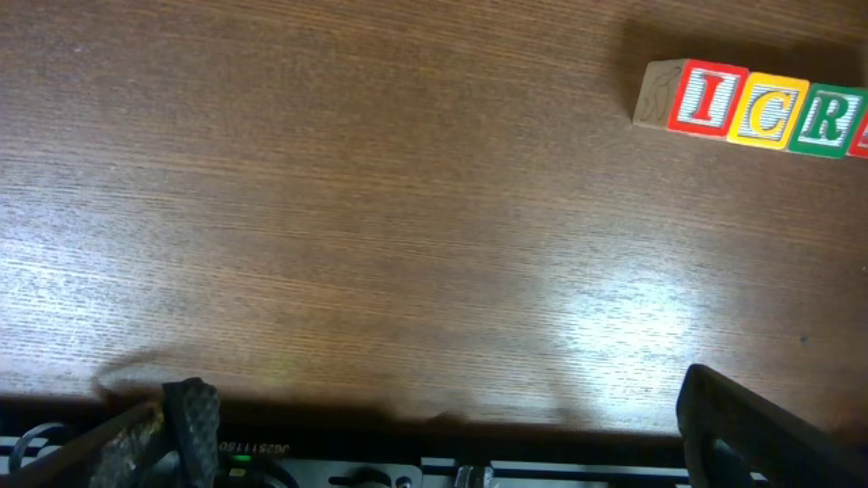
Robot, is the block at <773, 96> under 10 inches from your finger tips?
A) Yes
B) No

A

